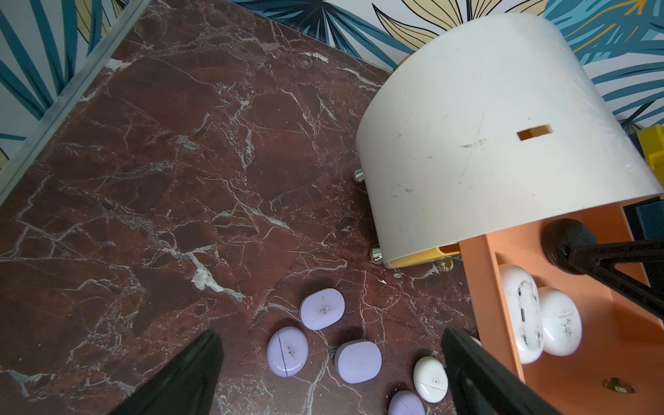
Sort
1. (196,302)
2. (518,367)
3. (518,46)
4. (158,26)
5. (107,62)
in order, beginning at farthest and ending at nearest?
(158,26)
(107,62)
(196,302)
(518,46)
(518,367)

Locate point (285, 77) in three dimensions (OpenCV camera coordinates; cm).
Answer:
(-8.3, -21.7, 42.1)

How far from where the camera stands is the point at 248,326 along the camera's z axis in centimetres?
28.9

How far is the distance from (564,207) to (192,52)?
505 mm

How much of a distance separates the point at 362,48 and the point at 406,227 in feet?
1.43

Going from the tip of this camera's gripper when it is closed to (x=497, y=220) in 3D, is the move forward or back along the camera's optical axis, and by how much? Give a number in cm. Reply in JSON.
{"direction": "forward", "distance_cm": 6.7}

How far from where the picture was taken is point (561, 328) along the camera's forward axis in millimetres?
183

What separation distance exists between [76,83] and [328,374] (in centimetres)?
51.9

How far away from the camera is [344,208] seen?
37.6cm

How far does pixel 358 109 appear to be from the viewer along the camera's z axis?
0.45 meters

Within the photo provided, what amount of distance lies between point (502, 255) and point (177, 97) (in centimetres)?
45.6

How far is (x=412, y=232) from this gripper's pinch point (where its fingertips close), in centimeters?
14.2

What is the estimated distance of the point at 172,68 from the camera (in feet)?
1.19

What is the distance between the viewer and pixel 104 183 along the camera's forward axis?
0.29 m

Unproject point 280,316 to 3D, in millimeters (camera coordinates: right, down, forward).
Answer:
(-66, 135, 303)

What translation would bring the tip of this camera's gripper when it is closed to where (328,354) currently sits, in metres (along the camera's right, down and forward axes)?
(-0.005, 0.133, 0.210)

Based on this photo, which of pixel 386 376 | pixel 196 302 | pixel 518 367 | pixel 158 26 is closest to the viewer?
pixel 518 367

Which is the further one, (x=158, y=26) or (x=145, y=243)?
(x=158, y=26)

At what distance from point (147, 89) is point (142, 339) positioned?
317mm

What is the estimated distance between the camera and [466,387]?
0.08 m

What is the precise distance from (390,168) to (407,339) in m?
0.25

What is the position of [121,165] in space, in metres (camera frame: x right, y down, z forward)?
(-0.274, -0.050, 0.303)

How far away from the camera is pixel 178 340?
26.6 centimetres

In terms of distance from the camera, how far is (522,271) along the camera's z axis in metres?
0.18

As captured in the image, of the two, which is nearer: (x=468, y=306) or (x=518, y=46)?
(x=518, y=46)

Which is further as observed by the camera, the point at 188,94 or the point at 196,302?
the point at 188,94

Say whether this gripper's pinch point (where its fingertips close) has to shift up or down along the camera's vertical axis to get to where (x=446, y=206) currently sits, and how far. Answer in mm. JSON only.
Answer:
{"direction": "up", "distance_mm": 50}
